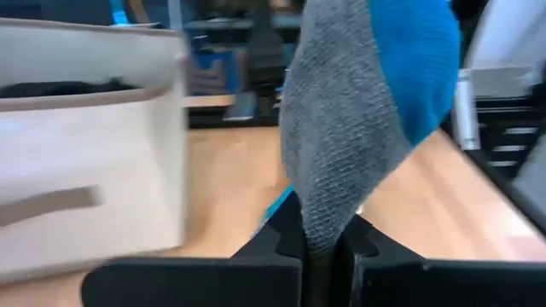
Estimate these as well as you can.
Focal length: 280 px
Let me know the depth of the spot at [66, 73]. I'd say 45.4 centimetres.
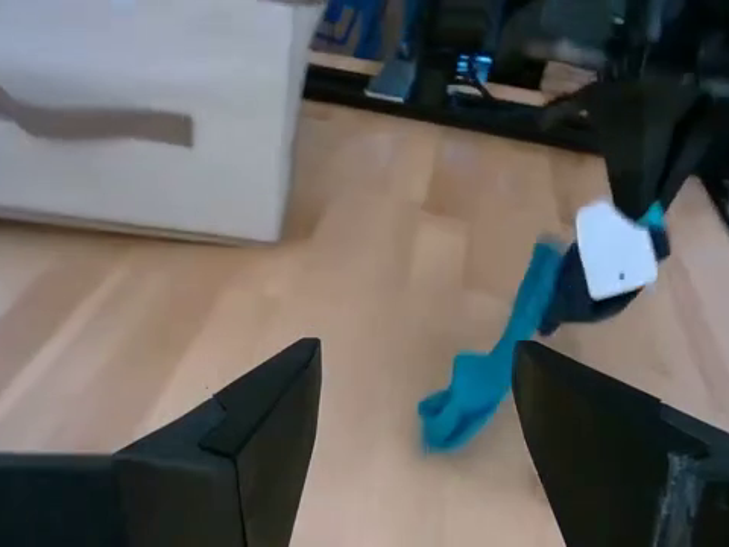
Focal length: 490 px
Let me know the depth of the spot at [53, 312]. I'd say 36.6 centimetres.
